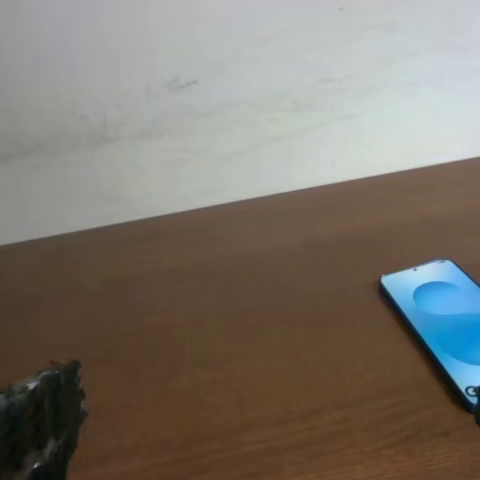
**gap between jaw tips and the phone? Tell me briefly.**
Around 27 centimetres, I'd say.

